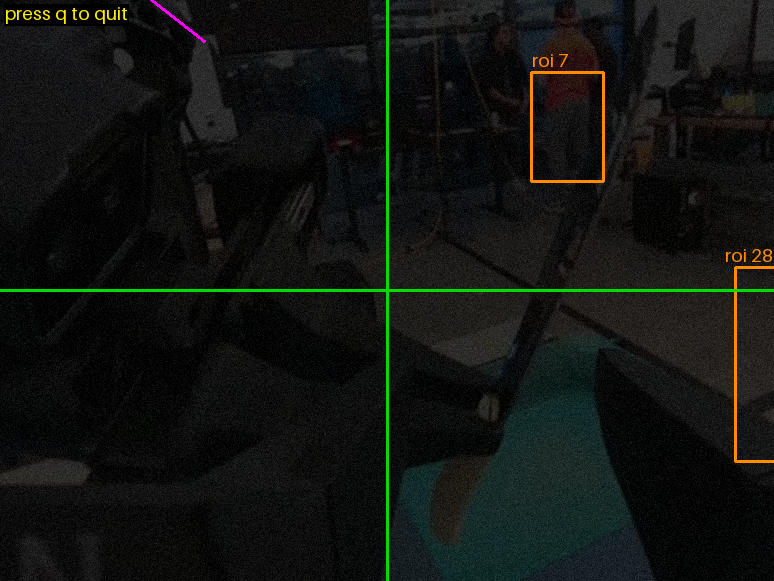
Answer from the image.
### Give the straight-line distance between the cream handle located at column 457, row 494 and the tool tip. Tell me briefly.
My estimate: 94mm.

